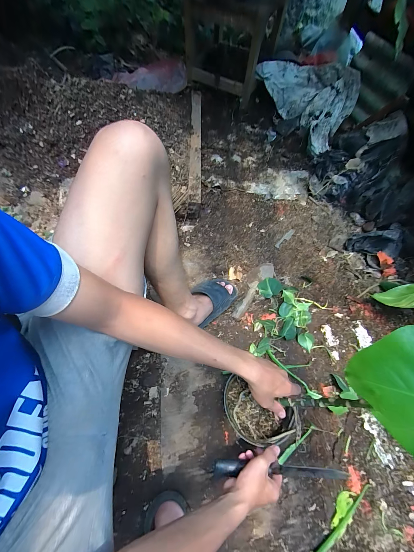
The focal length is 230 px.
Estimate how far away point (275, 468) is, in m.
0.434
